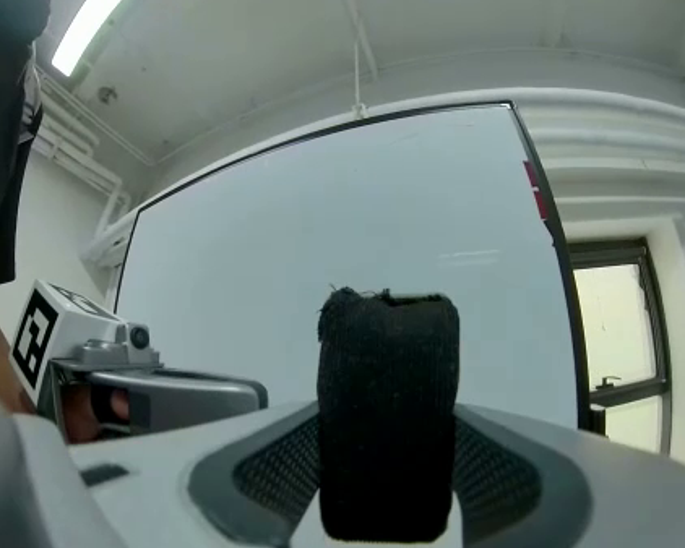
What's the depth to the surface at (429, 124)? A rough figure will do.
About 46 centimeters

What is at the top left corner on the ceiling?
It is a bright, long ceiling light.

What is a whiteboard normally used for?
It is used for writing and drawing with erasable markers.

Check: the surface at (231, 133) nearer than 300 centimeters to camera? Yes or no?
Yes

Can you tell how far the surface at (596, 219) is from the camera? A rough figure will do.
About 99 centimeters

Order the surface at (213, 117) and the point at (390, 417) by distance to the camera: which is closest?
The point at (390, 417)

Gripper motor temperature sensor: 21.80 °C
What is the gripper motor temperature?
The gripper motor temperature is 21.80 °C.

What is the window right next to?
The window is to the right of the large whiteboard.

